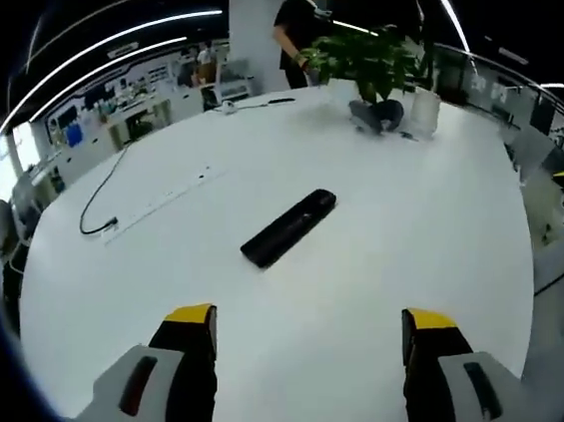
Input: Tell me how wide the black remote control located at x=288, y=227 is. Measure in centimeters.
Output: 3.9 cm wide.
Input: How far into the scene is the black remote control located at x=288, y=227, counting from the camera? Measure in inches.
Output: 10.1 in or so.
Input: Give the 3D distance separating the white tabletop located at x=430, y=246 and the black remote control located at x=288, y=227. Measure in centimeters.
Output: Close to 18.8 cm.
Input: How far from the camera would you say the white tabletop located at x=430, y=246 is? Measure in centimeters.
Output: I'd say 24.5 cm.
